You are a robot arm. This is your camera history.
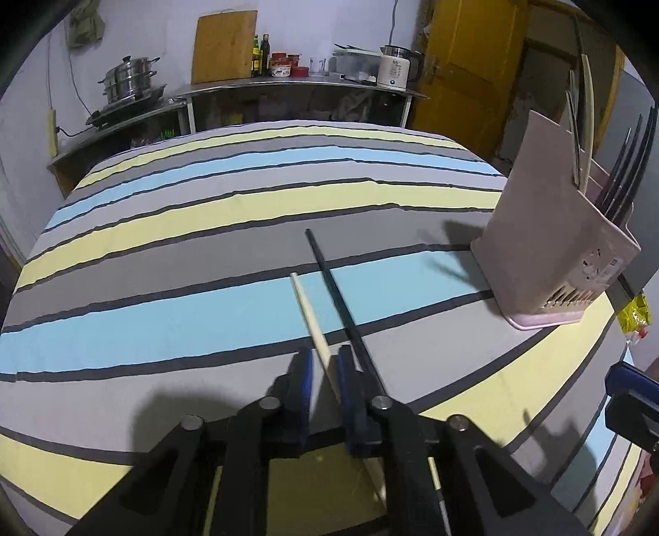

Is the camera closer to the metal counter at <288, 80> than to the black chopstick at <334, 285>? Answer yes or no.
no
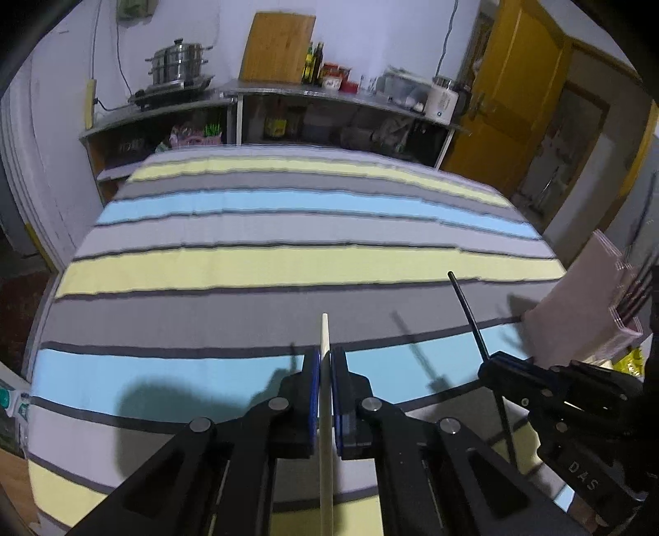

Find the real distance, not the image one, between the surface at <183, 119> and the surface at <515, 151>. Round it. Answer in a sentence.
My estimate is 199 cm.
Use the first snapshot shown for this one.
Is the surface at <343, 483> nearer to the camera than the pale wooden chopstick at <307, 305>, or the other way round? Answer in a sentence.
The surface at <343, 483> is nearer the lens.
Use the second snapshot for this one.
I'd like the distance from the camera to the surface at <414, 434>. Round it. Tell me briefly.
Close to 6 cm.
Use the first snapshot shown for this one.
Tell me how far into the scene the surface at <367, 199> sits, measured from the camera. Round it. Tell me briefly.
About 22 cm from the camera.
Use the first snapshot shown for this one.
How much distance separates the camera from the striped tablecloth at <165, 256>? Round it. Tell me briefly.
Roughly 16 cm.
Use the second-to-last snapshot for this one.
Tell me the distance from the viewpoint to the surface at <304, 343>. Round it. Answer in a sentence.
It's roughly 13 cm from the lens.
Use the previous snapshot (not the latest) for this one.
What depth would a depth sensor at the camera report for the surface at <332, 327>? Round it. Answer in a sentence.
That's 14 cm.
